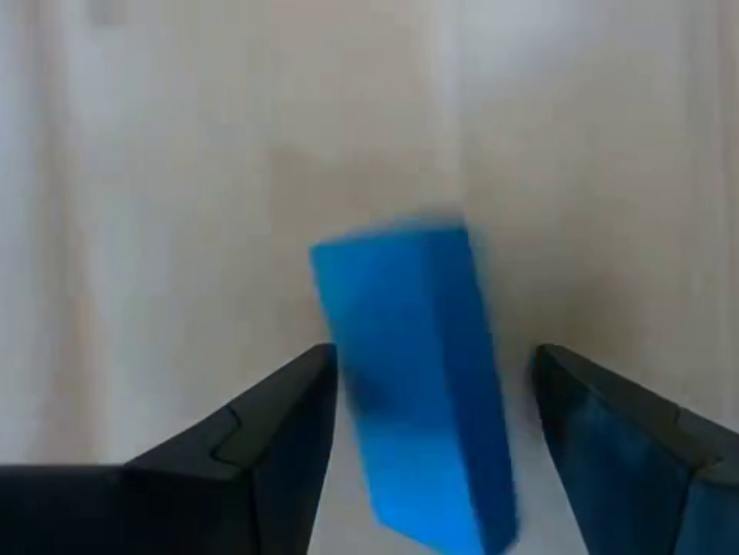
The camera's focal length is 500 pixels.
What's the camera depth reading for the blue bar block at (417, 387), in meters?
0.092 m
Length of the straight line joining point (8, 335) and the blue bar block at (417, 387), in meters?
0.102 m
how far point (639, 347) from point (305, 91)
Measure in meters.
0.092 m
